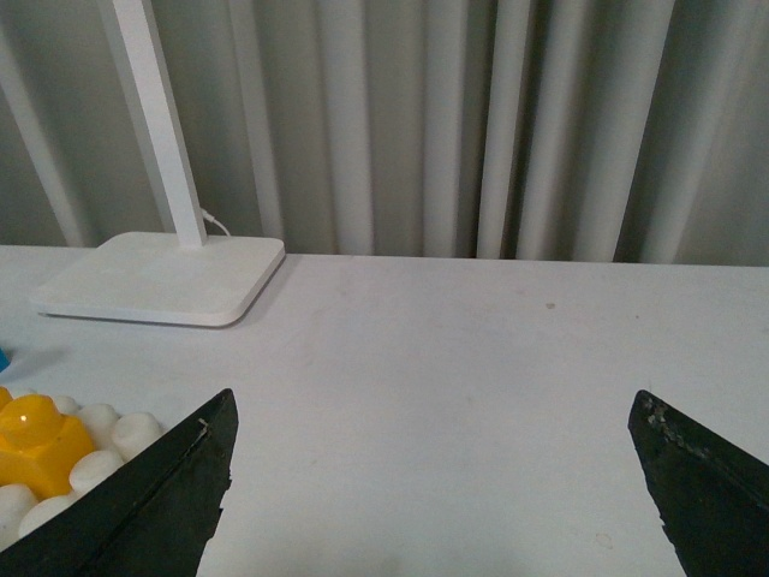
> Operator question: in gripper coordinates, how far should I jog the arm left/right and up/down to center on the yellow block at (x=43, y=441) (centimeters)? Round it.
left: 20 centimeters, then down: 13 centimeters
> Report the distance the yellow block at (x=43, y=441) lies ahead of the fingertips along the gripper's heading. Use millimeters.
about 110 millimeters
